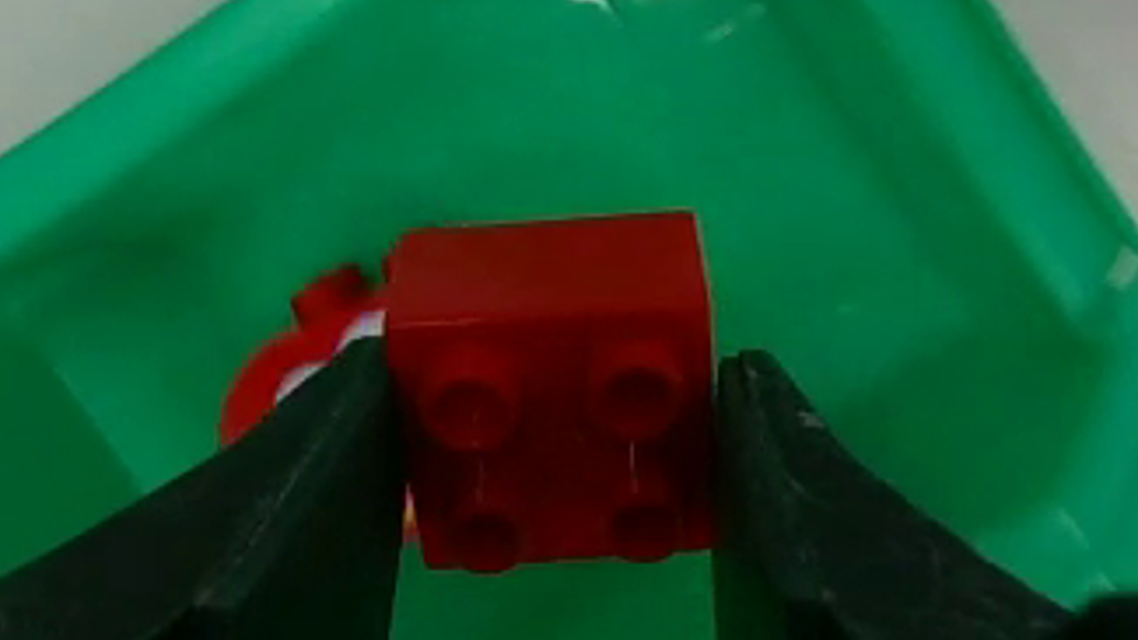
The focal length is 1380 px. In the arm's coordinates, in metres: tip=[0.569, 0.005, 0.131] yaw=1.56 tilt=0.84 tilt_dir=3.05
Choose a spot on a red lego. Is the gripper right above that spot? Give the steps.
Red lego: at (547, 340)
Where the gripper would land: (548, 375)
Error right in the image ≈ -0.001 m
Error up in the image ≈ 0.006 m
Image right, in the arm's axes = (cos(yaw), sin(yaw)) = (cos(1.56), sin(1.56)) = (0.011, 1.000)
Image up, in the arm's axes = (-sin(yaw), cos(yaw)) = (-1.000, 0.011)
Move = error right × image right + error up × image up = -0.001 × (0.011, 1.000) + 0.006 × (-1.000, 0.011) = (-0.006, -0.001) m
Target = tip + move = (0.569, 0.005) + (-0.006, -0.001) = (0.563, 0.004) m
Length of the move = √((-0.006)² + (-0.001)²) = 0.006 m
Lined up (within 0.02 m)? 0.006 < 0.02, so yes
